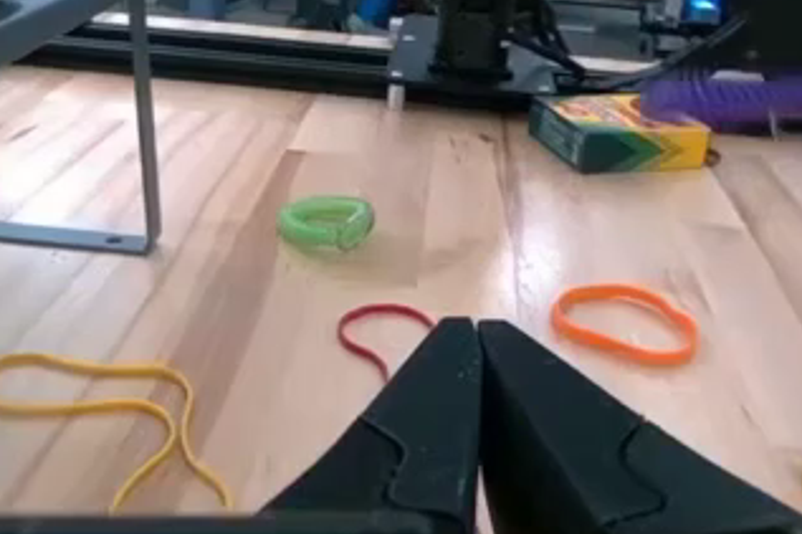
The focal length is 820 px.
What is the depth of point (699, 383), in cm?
33.3
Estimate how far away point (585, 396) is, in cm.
8.0
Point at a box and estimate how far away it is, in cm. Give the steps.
Position in the image: (590, 127)
Edge pixels: (532, 136), (709, 130)
Size in pixels = √((709 - 532)² + (136 - 130)²) = 177 px
Actual size ≈ 11.5 cm
Depth = focal length · actual size / size in pixels = 820 · 11.5 / 177 = 53.3 cm
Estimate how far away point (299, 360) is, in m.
0.327
